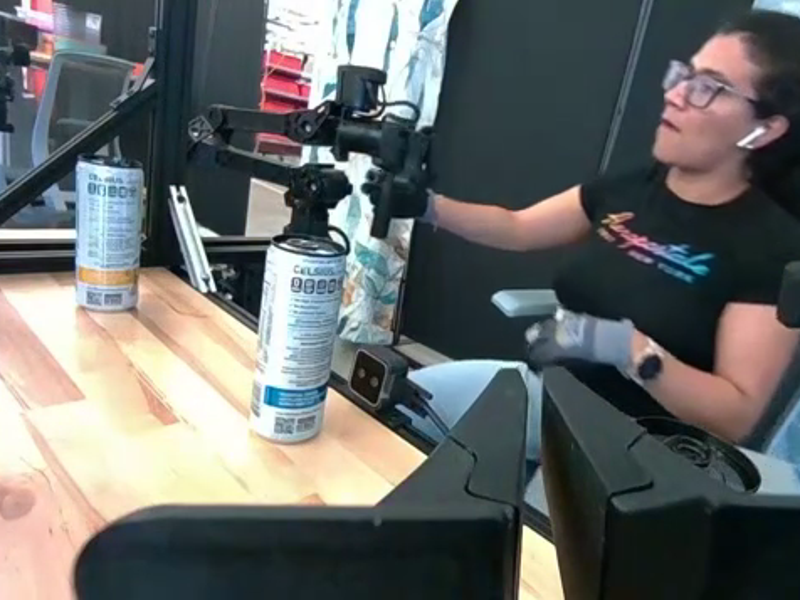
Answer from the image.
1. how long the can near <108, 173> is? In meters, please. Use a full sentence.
Based on the photo, the length of the can near <108, 173> is estimated at 0.157 meters.
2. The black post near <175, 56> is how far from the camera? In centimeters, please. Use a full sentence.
The z-distance from the camera to the black post near <175, 56> is 63.8 centimeters.
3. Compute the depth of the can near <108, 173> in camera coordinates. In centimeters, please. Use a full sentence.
In camera coordinates, the can near <108, 173> has a depth of 53.6 centimeters.
